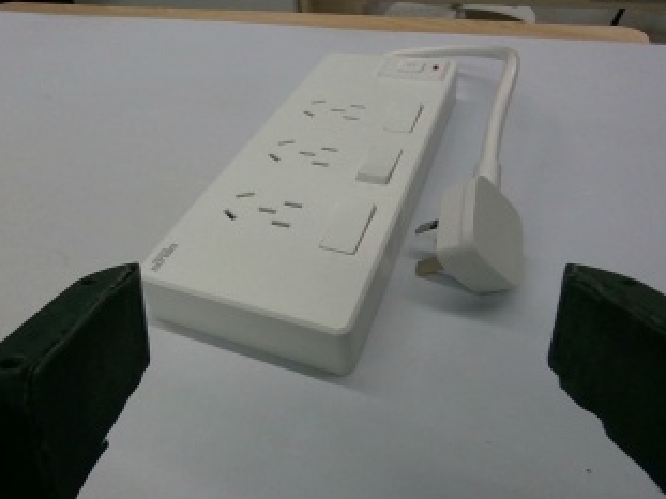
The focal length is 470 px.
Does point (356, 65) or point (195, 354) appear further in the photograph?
point (356, 65)

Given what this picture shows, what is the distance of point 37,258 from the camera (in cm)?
21.3

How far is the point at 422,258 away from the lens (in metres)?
0.202

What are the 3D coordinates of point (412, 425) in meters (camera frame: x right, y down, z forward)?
(0.025, 0.056, 0.149)

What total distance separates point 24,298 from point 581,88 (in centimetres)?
33.5

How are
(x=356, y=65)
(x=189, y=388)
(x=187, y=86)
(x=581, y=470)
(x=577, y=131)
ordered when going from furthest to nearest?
(x=187, y=86)
(x=356, y=65)
(x=577, y=131)
(x=189, y=388)
(x=581, y=470)

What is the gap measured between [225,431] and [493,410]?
87 mm

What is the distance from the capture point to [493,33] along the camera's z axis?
42.6cm

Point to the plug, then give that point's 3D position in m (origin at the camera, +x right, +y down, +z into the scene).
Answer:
(478, 234), at (0.050, -0.005, 0.163)

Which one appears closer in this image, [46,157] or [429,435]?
[429,435]

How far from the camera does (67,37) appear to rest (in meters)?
0.446

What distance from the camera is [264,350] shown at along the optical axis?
169 millimetres

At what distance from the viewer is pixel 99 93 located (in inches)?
13.64

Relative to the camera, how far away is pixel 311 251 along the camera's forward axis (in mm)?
173

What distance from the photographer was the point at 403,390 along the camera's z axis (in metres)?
0.158

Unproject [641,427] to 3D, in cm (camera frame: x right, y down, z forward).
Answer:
(4.9, 2.8, 7.6)

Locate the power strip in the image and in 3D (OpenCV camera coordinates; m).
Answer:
[313,200], at (-0.008, -0.020, 0.194)

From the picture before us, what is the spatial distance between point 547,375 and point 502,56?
19.0 cm

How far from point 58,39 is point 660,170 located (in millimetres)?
509
